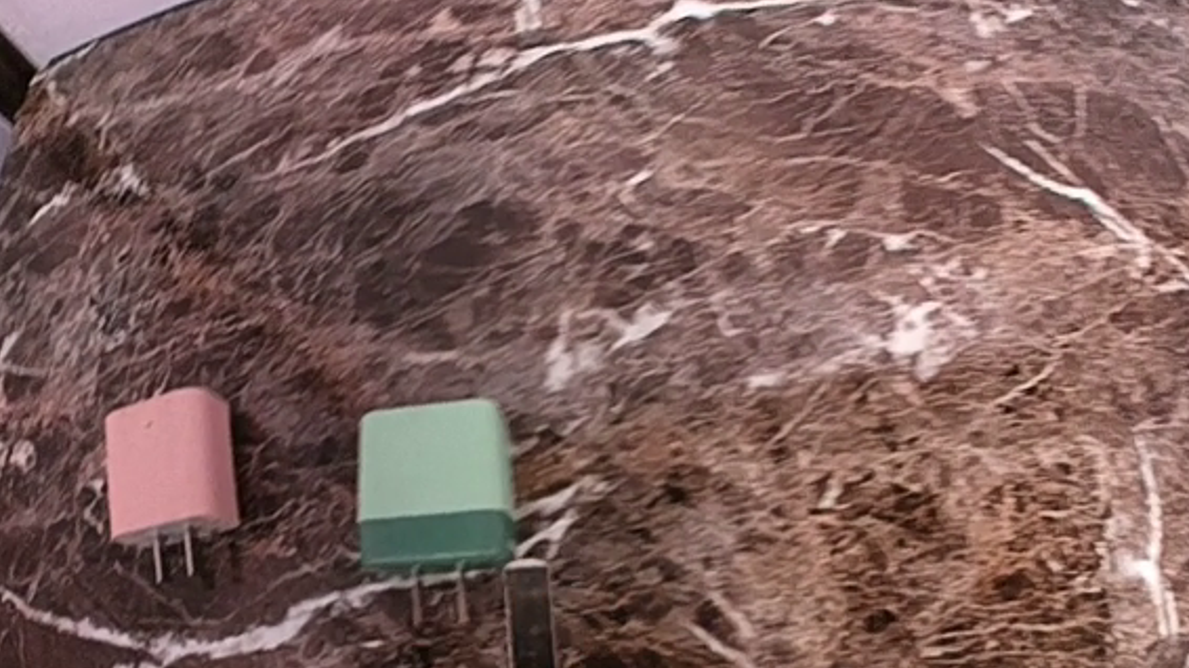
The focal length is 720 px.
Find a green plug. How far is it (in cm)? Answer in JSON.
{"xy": [435, 484], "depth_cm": 19.1}
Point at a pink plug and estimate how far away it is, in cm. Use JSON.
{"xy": [171, 463], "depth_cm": 20.4}
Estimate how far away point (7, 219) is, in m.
0.287
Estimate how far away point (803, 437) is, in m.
0.207
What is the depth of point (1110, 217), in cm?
21.1
